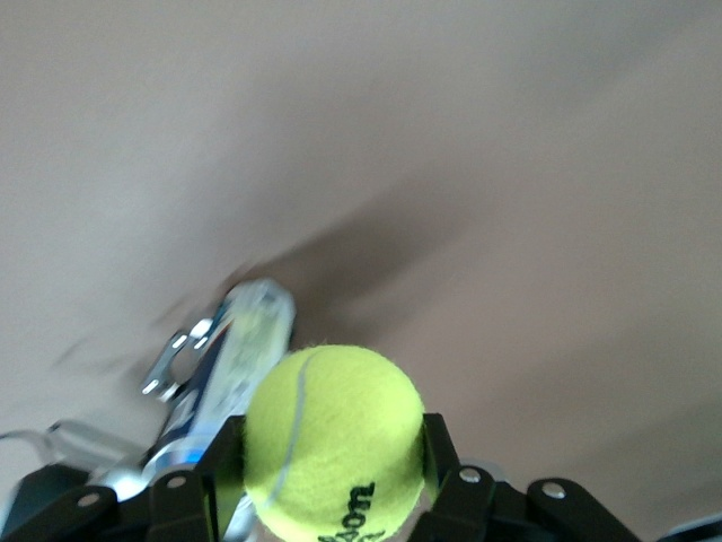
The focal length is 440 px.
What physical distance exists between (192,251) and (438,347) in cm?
27.4

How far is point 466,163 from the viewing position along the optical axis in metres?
0.372

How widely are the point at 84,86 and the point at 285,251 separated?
211 millimetres

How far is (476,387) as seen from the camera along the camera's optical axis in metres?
0.510

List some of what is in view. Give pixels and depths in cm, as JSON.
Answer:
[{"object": "ball", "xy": [334, 436], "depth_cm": 12.5}]

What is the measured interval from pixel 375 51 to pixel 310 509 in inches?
12.36

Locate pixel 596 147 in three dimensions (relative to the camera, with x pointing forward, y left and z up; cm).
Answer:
(36.2, -19.4, 10.5)

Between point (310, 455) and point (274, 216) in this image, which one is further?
point (274, 216)

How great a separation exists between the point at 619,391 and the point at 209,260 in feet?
1.579

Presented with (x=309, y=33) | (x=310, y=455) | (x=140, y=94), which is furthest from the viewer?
(x=140, y=94)

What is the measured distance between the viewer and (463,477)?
0.365 ft

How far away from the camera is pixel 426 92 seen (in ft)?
1.126

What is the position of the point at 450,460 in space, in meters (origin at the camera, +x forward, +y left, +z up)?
(0.122, -0.024, -0.053)

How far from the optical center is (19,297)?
0.449 meters

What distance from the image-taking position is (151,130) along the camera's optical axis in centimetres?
36.3

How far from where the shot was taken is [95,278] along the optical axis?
1.425 feet

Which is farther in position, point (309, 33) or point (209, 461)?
point (309, 33)

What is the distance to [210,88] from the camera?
1.135 ft
